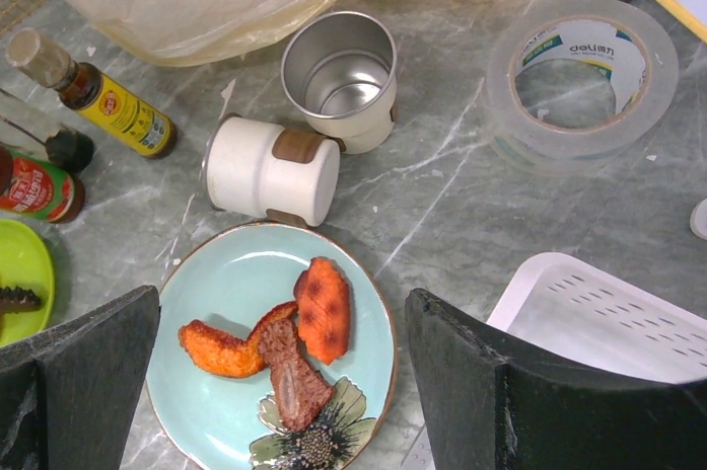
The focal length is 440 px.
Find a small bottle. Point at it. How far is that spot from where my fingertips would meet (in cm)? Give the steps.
Where the fingertips would meet: at (281, 296), depth ≈ 14.9 cm
Small bottle: at (94, 95), depth ≈ 31.8 cm
Forward = object depth - fingertip depth = 31.8 - 14.9 = 16.9 cm
Right of the fingertips ≈ -14.2 cm
Down from the fingertips ≈ -12.4 cm
Total distance = √(forward² + right² + down²) = √(16.9² + (-14.2)² + (-12.4)²) = 25.3 cm
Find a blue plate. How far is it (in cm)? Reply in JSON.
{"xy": [231, 281], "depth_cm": 35.9}
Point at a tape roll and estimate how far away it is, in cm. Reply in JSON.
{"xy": [602, 32], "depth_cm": 29.0}
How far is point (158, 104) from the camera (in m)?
0.427
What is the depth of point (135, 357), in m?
0.129
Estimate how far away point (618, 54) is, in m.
0.293
